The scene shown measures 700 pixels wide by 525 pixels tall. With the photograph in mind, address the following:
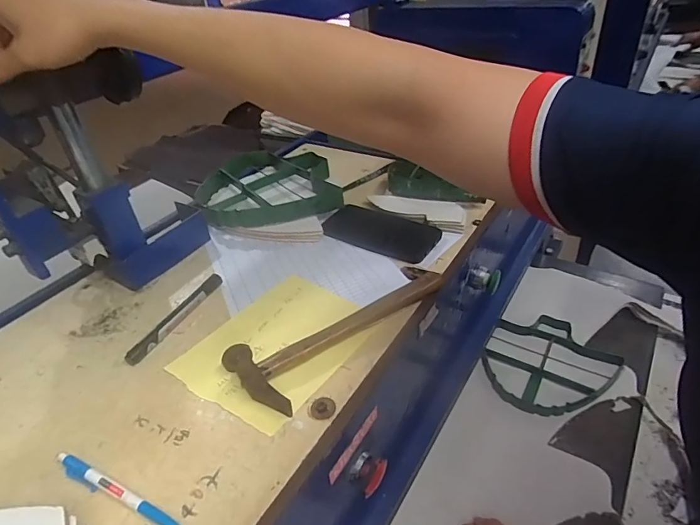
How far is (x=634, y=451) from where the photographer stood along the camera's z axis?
684 mm

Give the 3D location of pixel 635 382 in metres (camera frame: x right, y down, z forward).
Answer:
(0.480, 0.202, 0.761)

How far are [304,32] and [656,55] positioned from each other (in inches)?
91.77

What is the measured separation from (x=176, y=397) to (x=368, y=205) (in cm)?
38.2

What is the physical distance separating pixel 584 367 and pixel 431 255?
0.415 metres

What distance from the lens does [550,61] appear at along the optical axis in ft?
3.203

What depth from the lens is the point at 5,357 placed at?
1.616 ft

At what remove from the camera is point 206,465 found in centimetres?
38.0

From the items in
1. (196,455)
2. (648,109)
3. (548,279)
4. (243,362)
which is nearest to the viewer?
(648,109)

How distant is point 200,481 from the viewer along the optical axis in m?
0.369

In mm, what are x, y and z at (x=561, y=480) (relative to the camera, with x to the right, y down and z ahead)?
(303, 313, 648)

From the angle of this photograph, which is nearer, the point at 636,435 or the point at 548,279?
the point at 636,435

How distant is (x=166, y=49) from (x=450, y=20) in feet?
2.329

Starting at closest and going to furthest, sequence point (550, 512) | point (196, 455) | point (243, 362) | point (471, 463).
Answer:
point (196, 455), point (243, 362), point (550, 512), point (471, 463)

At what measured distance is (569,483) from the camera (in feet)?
2.114

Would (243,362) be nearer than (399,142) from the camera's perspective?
No

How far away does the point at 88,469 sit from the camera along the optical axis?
378mm

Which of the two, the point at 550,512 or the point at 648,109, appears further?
the point at 550,512

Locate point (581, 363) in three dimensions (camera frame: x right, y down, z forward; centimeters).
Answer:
(40.6, 17.8, 79.4)

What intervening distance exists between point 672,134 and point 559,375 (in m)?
0.605

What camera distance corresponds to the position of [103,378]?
18.32 inches

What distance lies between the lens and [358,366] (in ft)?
1.473

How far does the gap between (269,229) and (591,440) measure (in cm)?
58.5
